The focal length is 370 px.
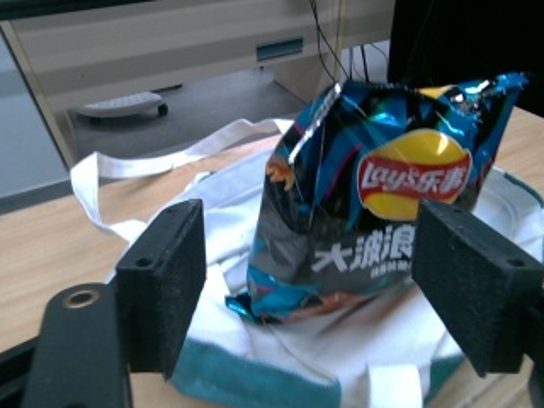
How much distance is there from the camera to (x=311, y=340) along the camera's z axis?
0.894 feet

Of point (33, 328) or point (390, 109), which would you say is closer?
point (390, 109)

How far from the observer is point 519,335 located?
0.070 m

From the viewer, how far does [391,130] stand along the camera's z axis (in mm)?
175

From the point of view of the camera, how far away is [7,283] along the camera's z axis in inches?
13.39

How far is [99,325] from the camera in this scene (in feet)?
0.190

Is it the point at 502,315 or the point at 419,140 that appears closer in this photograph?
the point at 502,315

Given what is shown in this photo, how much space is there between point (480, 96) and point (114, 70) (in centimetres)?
132.0

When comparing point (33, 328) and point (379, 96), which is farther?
point (33, 328)

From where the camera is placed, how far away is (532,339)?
67mm

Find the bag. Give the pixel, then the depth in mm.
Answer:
[369, 196], 190 mm

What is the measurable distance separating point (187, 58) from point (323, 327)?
1.292 metres

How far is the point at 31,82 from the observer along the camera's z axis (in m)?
1.169

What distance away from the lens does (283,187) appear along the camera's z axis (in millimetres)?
195

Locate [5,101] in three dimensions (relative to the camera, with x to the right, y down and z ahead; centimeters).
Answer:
(-82.6, -32.0, 113.4)

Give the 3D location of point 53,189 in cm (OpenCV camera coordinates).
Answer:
(-80.9, -5.4, 135.6)

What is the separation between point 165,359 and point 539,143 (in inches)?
22.98

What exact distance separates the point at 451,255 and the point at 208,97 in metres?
2.058
